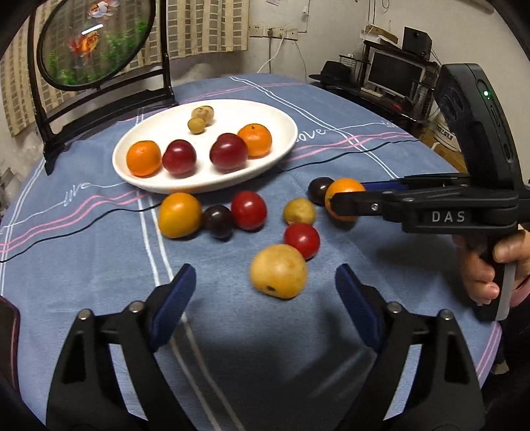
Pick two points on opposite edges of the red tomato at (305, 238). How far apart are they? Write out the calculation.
Real size ≈ 3.0 cm
Opposite edges: (288, 225), (318, 249)
Size in the image = √((318 - 288)² + (249 - 225)²) = 38 px
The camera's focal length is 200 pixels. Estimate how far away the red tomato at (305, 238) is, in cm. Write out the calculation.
Depth = focal length · real size / size in the image = 200 · 3.0 / 38 = 15.8 cm
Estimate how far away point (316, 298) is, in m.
0.135
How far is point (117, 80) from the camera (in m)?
0.616
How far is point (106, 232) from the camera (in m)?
0.160
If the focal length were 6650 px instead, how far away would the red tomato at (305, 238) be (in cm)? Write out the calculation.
Depth = focal length · real size / size in the image = 6650 · 3.0 / 38 = 525.0 cm
